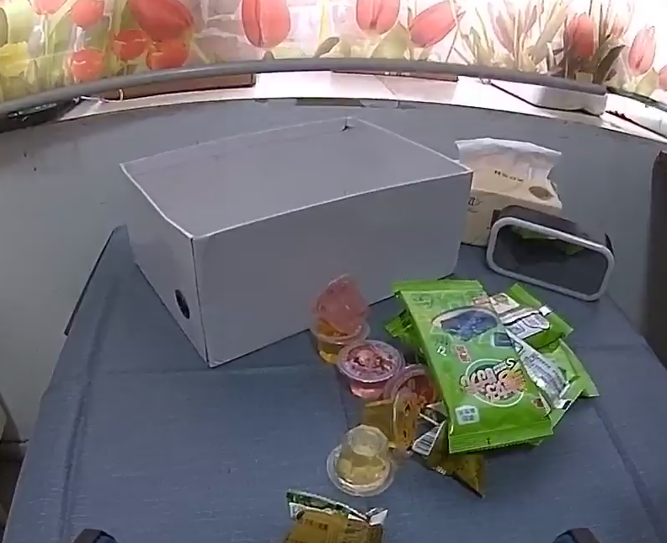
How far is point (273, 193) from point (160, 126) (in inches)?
8.43

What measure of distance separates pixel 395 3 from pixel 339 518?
61.9 centimetres

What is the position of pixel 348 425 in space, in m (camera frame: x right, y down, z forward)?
(0.011, 0.111, 0.365)

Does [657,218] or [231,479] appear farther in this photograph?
[657,218]

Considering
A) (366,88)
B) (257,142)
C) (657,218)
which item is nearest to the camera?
(257,142)

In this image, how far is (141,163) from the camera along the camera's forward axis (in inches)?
19.71

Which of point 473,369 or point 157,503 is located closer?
point 157,503

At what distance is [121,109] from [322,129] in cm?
29.1

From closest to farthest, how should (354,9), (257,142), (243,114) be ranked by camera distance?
1. (257,142)
2. (354,9)
3. (243,114)

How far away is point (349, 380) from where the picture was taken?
1.218 ft

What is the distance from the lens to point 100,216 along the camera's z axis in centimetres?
73.0

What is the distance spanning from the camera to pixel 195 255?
0.36 meters

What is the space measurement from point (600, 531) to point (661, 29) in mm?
817

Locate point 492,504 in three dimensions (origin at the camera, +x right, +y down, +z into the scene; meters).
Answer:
(0.107, 0.152, 0.308)

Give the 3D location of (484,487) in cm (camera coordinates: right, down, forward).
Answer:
(10.4, 14.4, 31.9)

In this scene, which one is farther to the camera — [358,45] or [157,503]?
[358,45]

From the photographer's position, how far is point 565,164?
76.8 centimetres

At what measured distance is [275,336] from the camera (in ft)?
1.44

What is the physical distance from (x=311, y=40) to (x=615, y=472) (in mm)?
598

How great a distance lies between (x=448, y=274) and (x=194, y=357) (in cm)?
27.9

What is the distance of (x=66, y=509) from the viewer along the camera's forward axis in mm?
288

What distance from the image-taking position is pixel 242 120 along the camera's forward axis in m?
0.69

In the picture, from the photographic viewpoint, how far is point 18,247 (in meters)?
0.73
